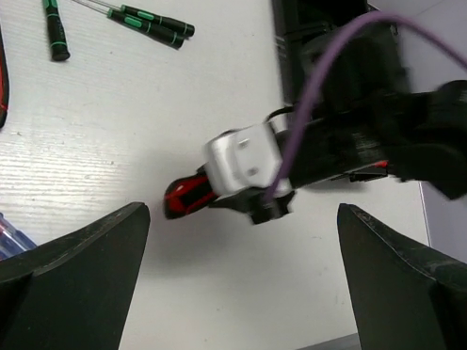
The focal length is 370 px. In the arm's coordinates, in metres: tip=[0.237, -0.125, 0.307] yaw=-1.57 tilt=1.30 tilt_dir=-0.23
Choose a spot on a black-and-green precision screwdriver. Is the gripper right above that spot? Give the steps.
Black-and-green precision screwdriver: pixel (158, 33)
Where the gripper would land: (65, 262)
Error right in the picture ≈ 0.060 m
Error up in the picture ≈ 0.294 m
Picture right, in the arm's axes = (cos(yaw), sin(yaw)) = (cos(-1.57), sin(-1.57)) = (0.001, -1.000)
Picture up, in the arm's axes = (-sin(yaw), cos(yaw)) = (1.000, 0.001)
Move = error right * picture right + error up * picture up = 0.060 * (0.001, -1.000) + 0.294 * (1.000, 0.001) = (0.294, -0.060) m
Target = tip + move = (0.237, -0.125) + (0.294, -0.060) = (0.531, -0.185) m
Distance to move = sqrt(0.294^2 + (-0.060)^2) = 0.300 m
Lined up (within 0.02 m)? 0.300 >= 0.02, so no
